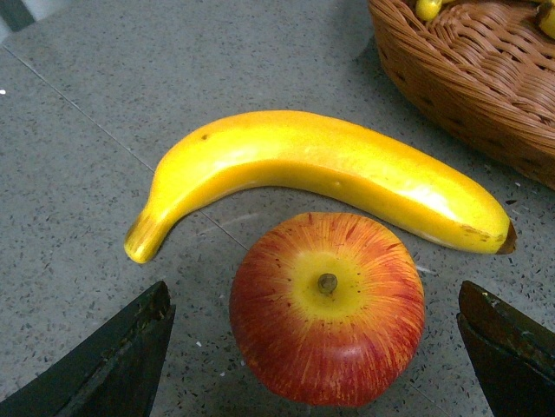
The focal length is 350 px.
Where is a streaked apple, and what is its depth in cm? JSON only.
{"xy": [326, 308], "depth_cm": 10.3}
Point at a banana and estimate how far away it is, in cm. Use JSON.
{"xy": [329, 179], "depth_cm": 17.6}
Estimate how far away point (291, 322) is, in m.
0.102
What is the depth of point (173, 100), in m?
0.240
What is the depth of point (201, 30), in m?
0.277
